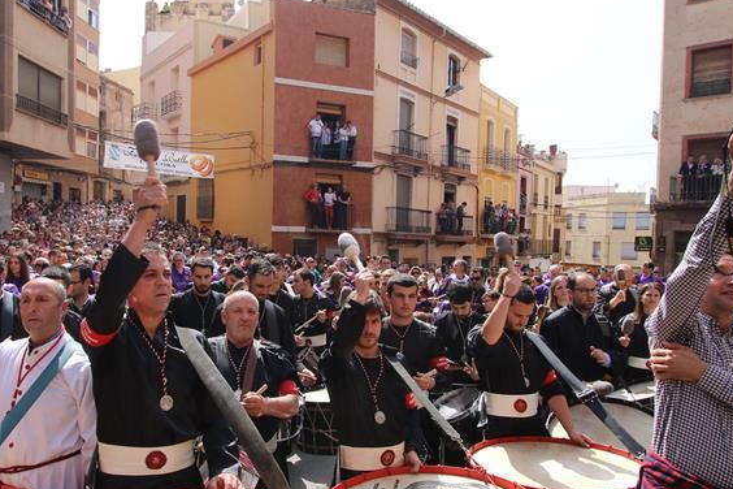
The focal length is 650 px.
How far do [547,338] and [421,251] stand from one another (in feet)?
74.0

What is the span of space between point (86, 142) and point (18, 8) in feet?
67.5

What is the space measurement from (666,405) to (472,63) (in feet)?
101

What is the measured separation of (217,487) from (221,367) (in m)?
1.13

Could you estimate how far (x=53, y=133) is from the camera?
18574 millimetres

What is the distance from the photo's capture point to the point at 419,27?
92.9ft

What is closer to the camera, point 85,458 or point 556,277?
point 85,458

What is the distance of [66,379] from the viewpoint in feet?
10.4

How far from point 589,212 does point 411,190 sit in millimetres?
31235

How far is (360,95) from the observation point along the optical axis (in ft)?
84.1

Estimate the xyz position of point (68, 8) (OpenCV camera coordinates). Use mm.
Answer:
(-9408, -7435, 19634)

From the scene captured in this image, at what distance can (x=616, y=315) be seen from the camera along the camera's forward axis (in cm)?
783

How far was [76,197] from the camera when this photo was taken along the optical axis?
116 feet

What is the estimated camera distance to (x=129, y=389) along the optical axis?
2.95 metres

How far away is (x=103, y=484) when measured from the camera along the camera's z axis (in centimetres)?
293

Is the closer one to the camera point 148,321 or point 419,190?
point 148,321

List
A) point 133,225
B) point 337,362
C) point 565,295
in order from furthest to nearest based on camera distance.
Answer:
point 565,295
point 337,362
point 133,225

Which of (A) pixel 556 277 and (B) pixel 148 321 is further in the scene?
(A) pixel 556 277

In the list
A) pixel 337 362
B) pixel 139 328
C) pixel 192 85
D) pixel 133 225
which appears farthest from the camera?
pixel 192 85

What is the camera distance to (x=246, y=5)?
1167 inches

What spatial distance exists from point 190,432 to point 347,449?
121 cm

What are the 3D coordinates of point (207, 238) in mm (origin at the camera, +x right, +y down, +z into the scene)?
(-6467, -237, 25587)

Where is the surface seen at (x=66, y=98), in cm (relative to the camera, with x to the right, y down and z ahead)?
(-937, -457, 1944)
